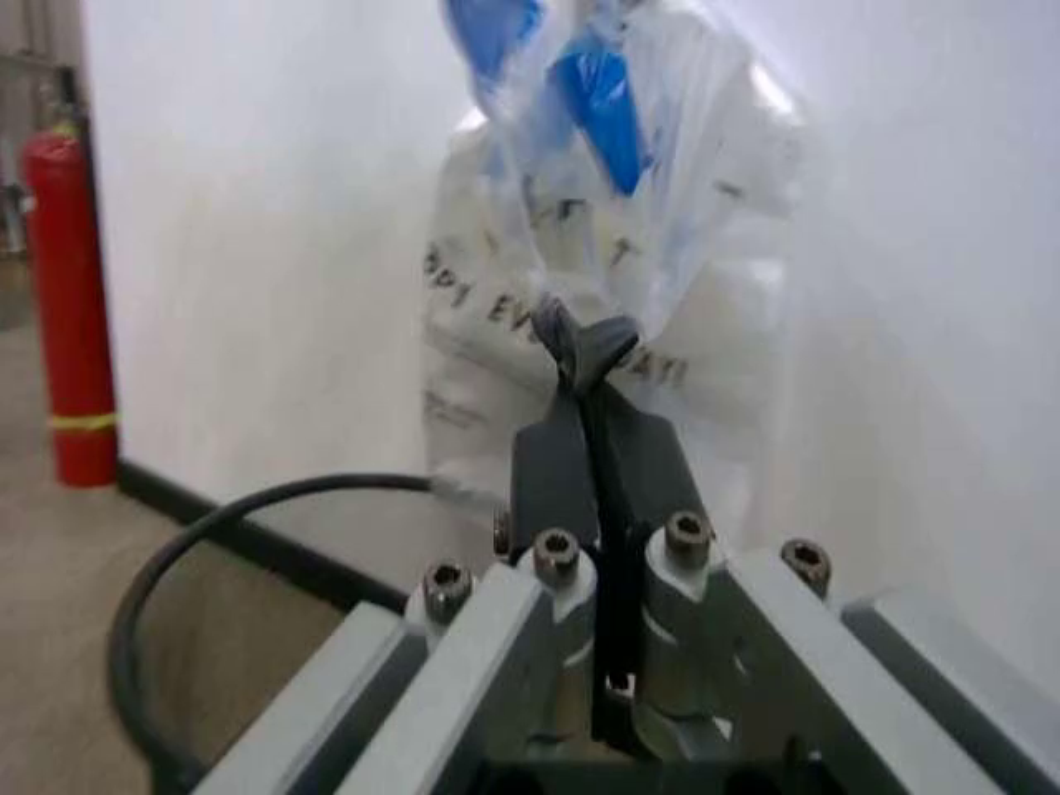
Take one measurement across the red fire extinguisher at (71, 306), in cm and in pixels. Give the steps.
Actual size ~ 9.7 cm
Edges: (40, 310), (103, 303)
Size in the image = sqrt((103 - 40)**2 + (310 - 303)**2) = 63 px
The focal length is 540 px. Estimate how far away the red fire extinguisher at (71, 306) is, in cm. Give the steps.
Distance = focal length * actual size / size in the image = 540 * 9.7 / 63 = 83.1 cm
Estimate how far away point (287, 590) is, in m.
0.736
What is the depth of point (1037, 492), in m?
0.397
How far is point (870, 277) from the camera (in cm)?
42.1
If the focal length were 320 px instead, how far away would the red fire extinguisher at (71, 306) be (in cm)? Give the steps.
Distance = focal length * actual size / size in the image = 320 * 9.7 / 63 = 49.3 cm
